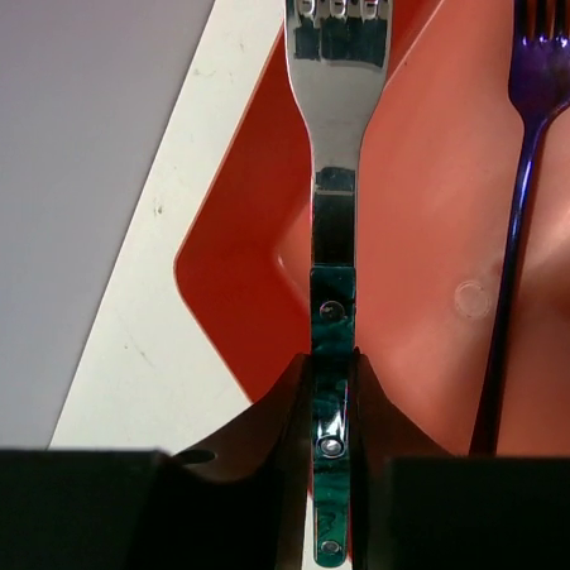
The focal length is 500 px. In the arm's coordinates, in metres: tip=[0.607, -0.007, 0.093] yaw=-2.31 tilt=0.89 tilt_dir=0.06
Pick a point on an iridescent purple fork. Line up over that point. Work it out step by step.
Iridescent purple fork: at (550, 38)
Going straight down, the gripper lands at: (457, 312)
Error right in the image ≈ 0.030 m
Error up in the image ≈ 0.095 m
Image right, in the arm's axes = (cos(yaw), sin(yaw)) = (cos(-2.31), sin(-2.31)) = (-0.674, -0.739)
Image up, in the arm's axes = (-sin(yaw), cos(yaw)) = (0.739, -0.674)
Move = error right · image right + error up · image up = 0.030 · (-0.674, -0.739) + 0.095 · (0.739, -0.674) = (0.050, -0.086) m
Goal = tip + move = (0.607, -0.007) + (0.050, -0.086) = (0.657, -0.093) m
Length of the move = √(0.050² + (-0.086)²) = 0.099 m
Lined up already (within 0.02 m)? 0.099 ≥ 0.02, so no
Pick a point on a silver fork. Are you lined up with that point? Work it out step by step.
Silver fork: at (336, 38)
Going straight down, the gripper lands at: (457, 312)
Error right in the image ≈ 0.013 m (measured parallel to the ground, though from here the point appears left of the landing spot)
Error up in the image ≈ 0.085 m
Image right, in the arm's axes = (cos(yaw), sin(yaw)) = (cos(-2.31), sin(-2.31)) = (-0.674, -0.739)
Image up, in the arm's axes = (-sin(yaw), cos(yaw)) = (0.739, -0.674)
Move = error right · image right + error up · image up = 0.013 · (-0.674, -0.739) + 0.085 · (0.739, -0.674) = (0.054, -0.067) m
Goal = tip + move = (0.607, -0.007) + (0.054, -0.067) = (0.661, -0.074) m
Length of the move = √(0.054² + (-0.067)²) = 0.086 m
Lined up (within 0.02 m)? 0.086 ≥ 0.02, so no
